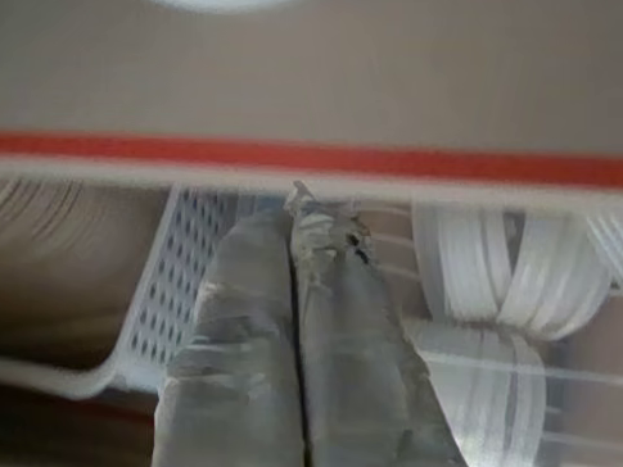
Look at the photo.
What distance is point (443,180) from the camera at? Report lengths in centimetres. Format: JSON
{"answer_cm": 22.4}
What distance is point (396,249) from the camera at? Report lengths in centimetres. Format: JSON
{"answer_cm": 45.3}
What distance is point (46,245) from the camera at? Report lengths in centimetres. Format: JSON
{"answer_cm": 45.2}
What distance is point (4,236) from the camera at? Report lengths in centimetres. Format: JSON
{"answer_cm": 42.8}
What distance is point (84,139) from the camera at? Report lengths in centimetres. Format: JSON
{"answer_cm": 25.7}
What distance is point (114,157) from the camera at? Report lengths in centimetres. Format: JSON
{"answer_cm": 25.2}
